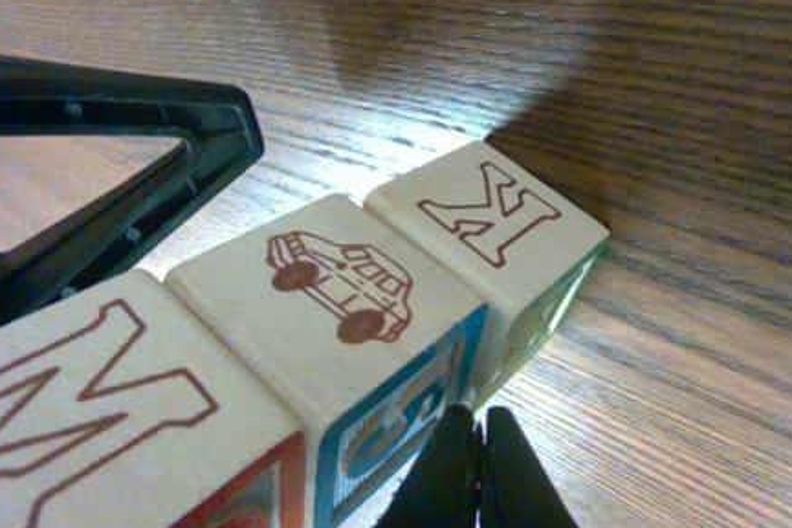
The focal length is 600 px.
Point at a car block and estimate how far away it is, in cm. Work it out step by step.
Location: (343, 301)
Edge pixels: (274, 388), (459, 278)
Size in pixels = sqrt((459 - 274)**2 + (388 - 278)**2) = 215 px
Physical size ~ 2.9 cm
Distance = focal length * physical size / size in pixels = 600 * 2.9 / 215 = 8.1 cm
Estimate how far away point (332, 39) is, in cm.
12.7
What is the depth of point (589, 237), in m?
0.099
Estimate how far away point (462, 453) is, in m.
0.075
